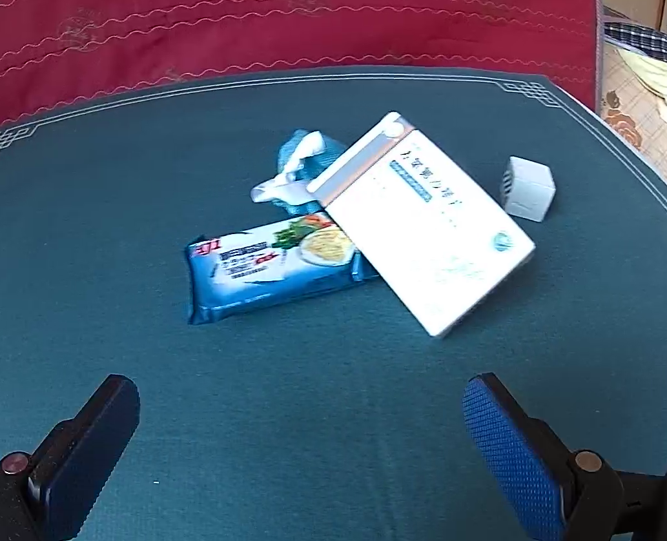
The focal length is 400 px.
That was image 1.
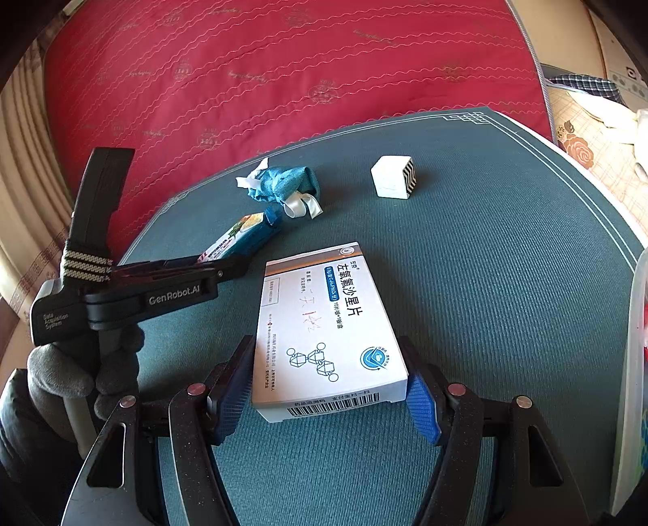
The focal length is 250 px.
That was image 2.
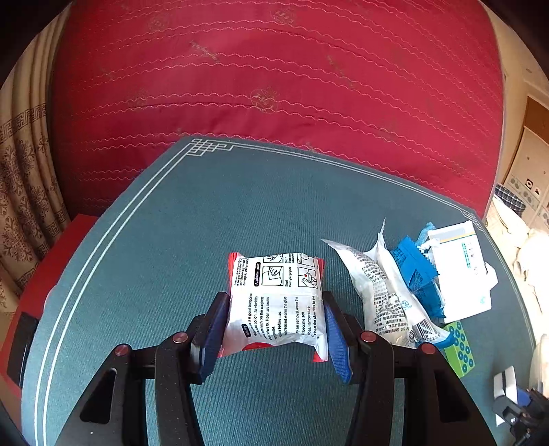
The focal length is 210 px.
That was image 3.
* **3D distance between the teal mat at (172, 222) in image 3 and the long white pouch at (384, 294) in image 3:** 21 cm
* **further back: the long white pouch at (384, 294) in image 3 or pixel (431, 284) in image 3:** the long white pouch at (384, 294) in image 3
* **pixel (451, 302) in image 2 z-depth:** 13 cm
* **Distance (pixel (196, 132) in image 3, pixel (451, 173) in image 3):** 75 cm
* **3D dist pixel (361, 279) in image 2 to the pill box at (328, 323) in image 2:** 3 cm
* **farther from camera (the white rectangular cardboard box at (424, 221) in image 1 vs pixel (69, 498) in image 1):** the white rectangular cardboard box at (424, 221) in image 1
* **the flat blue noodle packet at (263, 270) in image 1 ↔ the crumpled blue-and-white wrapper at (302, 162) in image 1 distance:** 7 cm
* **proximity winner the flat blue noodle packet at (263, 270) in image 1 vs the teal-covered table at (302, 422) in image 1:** the teal-covered table
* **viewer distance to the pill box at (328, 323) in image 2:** 11 cm
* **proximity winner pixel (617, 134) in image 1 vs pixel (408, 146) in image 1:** pixel (408, 146) in image 1
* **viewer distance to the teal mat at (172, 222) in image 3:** 20 cm
